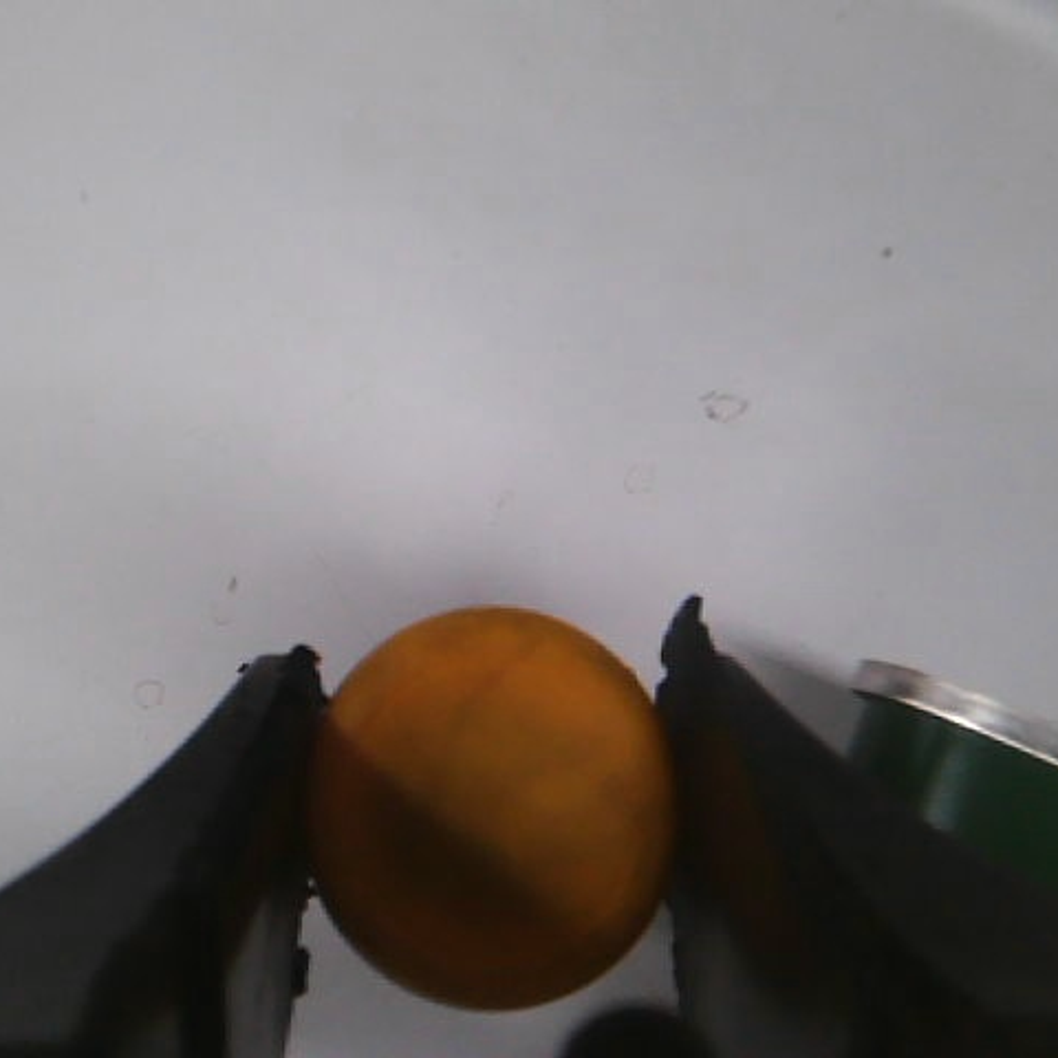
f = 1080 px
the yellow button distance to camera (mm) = 108
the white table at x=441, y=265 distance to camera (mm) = 223
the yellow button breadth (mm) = 37
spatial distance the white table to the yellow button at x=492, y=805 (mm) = 139
